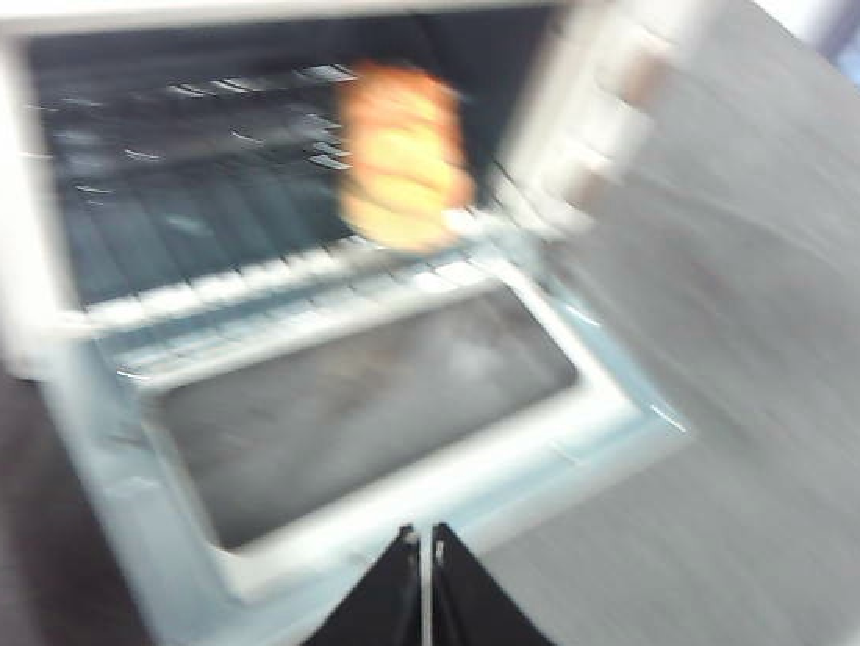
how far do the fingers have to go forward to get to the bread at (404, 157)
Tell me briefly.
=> The gripper's remaining advance to be level with the bread at (404, 157) is 25.3 centimeters.
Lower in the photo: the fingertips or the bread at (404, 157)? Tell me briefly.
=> In the photo, the fingertips appear lower than the bread at (404, 157).
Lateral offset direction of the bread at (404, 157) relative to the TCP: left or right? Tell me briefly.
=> With respect to the fingers, the bread at (404, 157) is located on the left.
